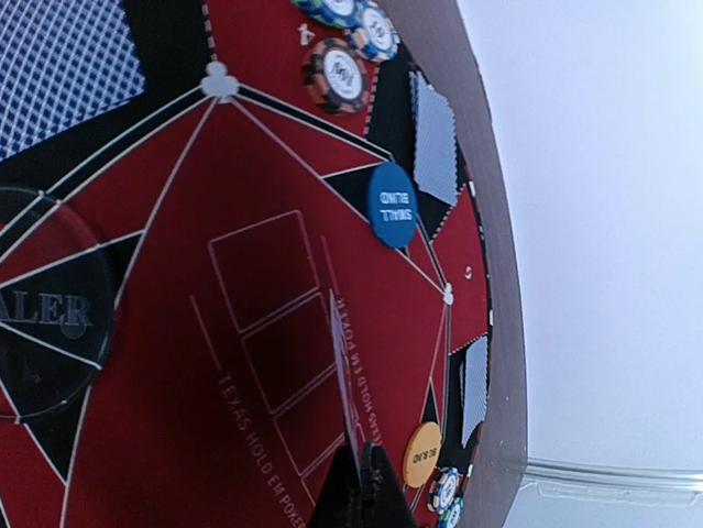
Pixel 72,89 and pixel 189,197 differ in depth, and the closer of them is pixel 72,89.
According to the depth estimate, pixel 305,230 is 15.7 cm from the camera.
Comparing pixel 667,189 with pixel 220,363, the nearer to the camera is pixel 220,363.
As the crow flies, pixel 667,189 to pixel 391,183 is 36.1 cm.
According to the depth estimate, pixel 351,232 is 18.2 cm from the camera.
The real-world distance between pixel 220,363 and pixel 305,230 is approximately 6.5 cm.
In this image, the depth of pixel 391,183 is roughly 20.4 cm.
